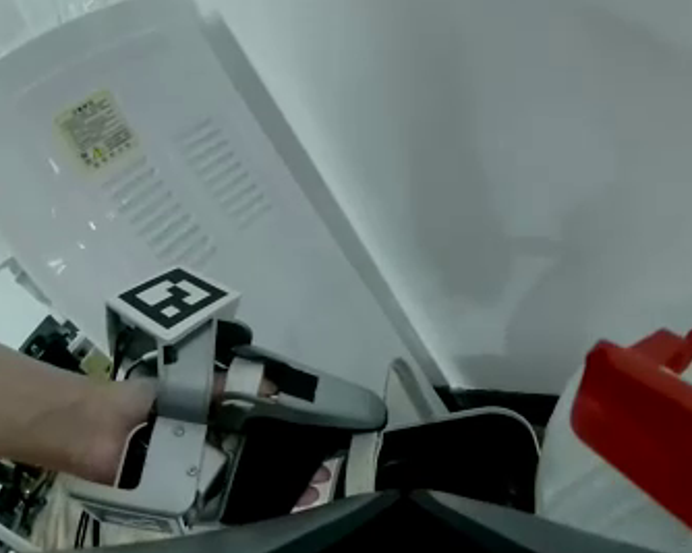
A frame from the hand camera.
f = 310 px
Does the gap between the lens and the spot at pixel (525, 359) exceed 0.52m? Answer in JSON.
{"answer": false}
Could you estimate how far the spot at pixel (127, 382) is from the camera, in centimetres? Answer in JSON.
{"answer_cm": 16.2}
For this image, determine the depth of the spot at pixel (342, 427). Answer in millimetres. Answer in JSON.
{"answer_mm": 182}
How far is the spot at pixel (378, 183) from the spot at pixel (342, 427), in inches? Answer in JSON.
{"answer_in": 10.6}
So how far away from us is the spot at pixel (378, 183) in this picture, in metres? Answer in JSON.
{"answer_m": 0.359}
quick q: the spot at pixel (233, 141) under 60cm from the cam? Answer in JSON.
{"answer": true}
